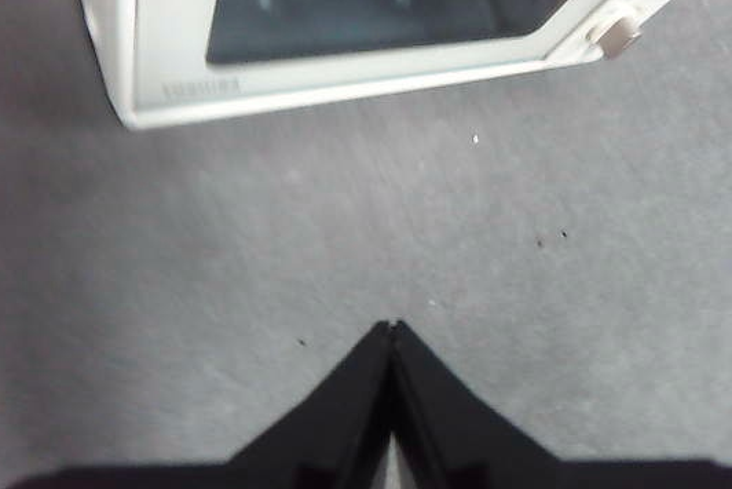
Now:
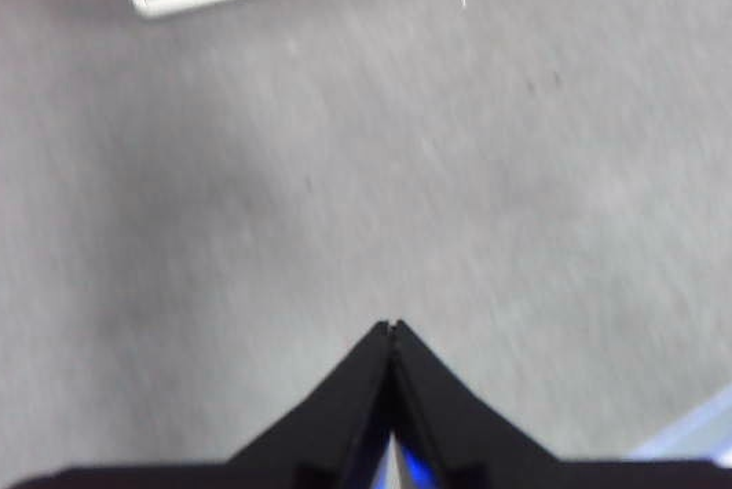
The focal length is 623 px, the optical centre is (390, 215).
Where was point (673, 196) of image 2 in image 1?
[674, 375]
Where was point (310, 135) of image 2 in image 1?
[305, 281]
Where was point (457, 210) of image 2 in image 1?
hidden
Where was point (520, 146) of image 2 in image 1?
[527, 309]
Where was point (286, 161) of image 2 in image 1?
[277, 312]
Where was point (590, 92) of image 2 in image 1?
[596, 253]
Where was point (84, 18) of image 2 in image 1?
[50, 116]
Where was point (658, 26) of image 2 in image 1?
[658, 187]
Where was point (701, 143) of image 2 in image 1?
[698, 317]
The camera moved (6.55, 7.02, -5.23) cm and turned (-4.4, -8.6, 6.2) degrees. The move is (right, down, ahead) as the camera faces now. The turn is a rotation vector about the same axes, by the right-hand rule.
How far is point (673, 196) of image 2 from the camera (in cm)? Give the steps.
Match in image 1: (674, 375)
Lens distortion: small
With the camera's turn undone = (674, 375) rotated by (4.4, 8.6, -6.2) degrees = (805, 298)
Parallax in x = 805 - 673 = 132 px
Pixels from centre = 805 - 390 = 415 px
Depth = (focal length * move right - pixels from centre * move ahead) / parallax = (623 * 6.55 - 415 * (-5.23)) / 132 = (4080.65 - (-2170.45)) / 132 = 6251.1 / 132 = 47.4 cm
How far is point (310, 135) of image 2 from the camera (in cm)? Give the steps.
Match in image 1: (305, 281)
Lens distortion: small
With the camera's turn undone = (305, 281) rotated by (4.4, 8.6, -6.2) degrees = (404, 236)
Parallax in y = 236 - 135 = 101 px
Pixels from centre = 236 - 215 = 21 px
Depth = (focal length * move down - pixels from centre * move ahead) / parallax = (623 * 7.02 - 21 * (-5.23)) / 101 = (4373.46 - (-109.83)) / 101 = 4483.29 / 101 = 44.4 cm
